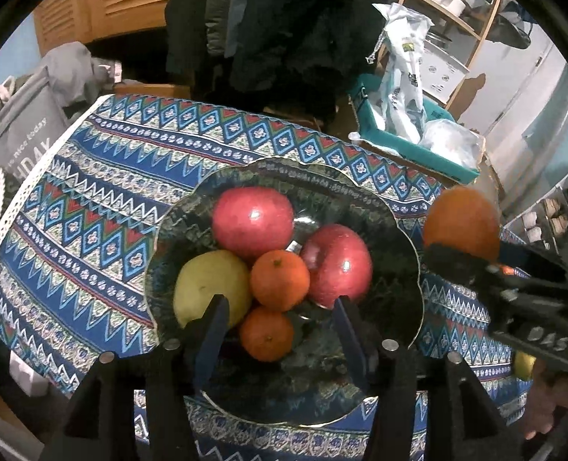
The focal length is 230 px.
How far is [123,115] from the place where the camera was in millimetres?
271

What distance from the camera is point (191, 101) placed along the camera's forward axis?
0.970 ft

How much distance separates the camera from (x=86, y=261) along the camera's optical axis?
18.7 cm

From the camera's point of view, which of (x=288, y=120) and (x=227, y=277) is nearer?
(x=227, y=277)

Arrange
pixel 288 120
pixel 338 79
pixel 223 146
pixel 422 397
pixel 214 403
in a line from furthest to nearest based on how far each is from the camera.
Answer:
pixel 288 120 > pixel 338 79 > pixel 223 146 > pixel 422 397 > pixel 214 403

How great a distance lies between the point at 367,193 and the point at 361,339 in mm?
183

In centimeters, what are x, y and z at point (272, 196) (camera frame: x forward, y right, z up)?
(19.4, -0.9, 2.8)

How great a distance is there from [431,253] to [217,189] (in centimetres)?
18.9

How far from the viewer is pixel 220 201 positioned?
0.190m

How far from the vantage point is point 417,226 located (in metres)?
0.261

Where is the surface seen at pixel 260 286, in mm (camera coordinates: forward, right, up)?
(169, -17, -41)

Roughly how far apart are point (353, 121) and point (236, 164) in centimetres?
32.7

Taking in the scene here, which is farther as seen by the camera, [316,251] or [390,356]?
[316,251]

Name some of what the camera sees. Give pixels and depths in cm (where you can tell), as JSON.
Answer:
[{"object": "yellow fruit", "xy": [524, 366]}, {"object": "yellow-green pear", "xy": [209, 283], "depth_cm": 15.2}, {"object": "dark patterned plate", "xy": [387, 286], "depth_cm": 21.6}, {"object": "grey bag", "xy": [27, 131]}]

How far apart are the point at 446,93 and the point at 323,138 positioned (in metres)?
0.606

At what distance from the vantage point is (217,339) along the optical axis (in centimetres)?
9.3

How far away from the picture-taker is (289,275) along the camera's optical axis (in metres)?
0.171

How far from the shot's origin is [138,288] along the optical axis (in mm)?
194
